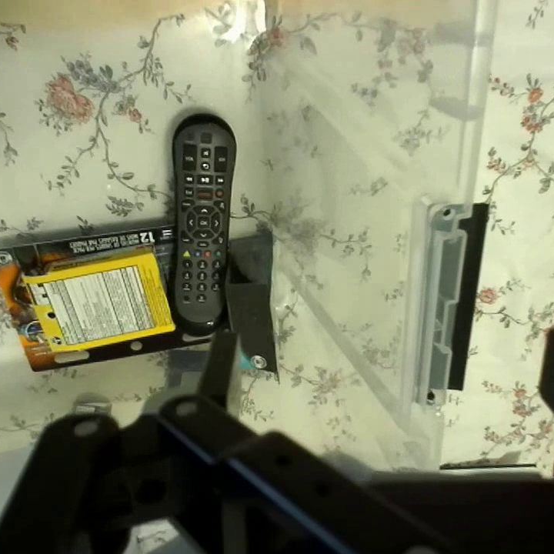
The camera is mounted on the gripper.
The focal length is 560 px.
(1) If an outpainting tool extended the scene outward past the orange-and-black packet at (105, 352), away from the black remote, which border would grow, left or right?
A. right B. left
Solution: B
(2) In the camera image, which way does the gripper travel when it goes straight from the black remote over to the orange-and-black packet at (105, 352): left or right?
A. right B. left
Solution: B
